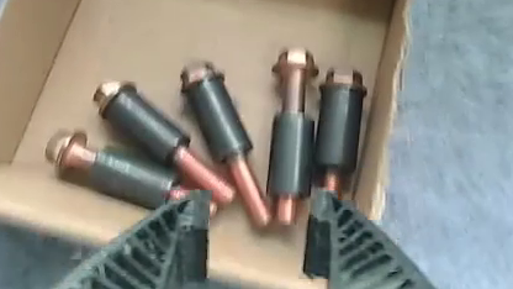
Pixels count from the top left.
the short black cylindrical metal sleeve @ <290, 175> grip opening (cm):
1.7
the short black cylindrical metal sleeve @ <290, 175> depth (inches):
8.7
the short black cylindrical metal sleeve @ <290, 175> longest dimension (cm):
3.3
